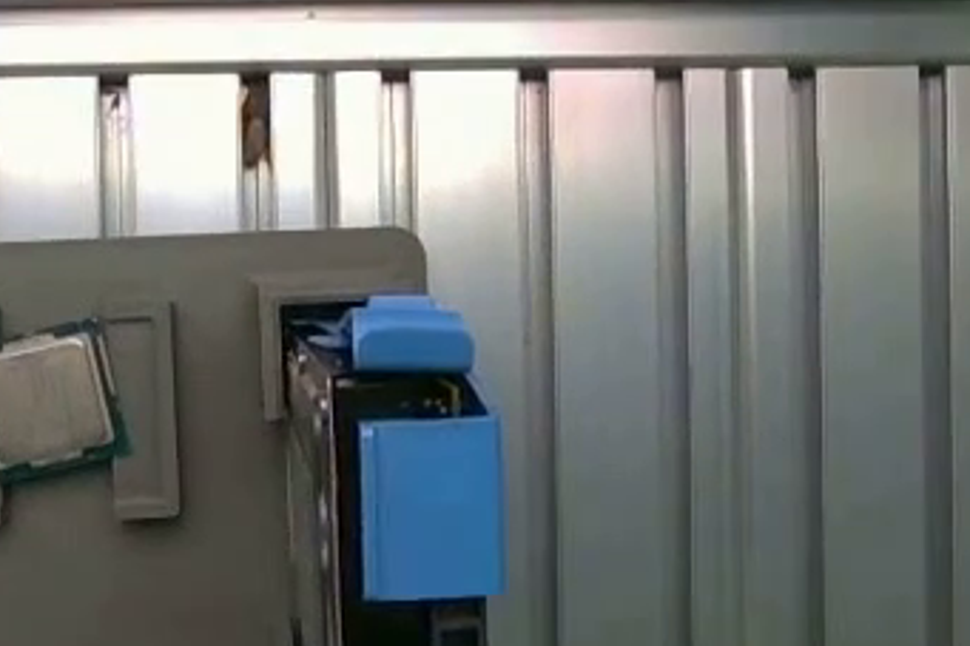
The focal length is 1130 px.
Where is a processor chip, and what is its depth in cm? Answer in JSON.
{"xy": [46, 396], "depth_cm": 29.6}
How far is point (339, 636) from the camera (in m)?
0.163
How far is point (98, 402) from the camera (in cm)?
29.7
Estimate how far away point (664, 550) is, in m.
0.327
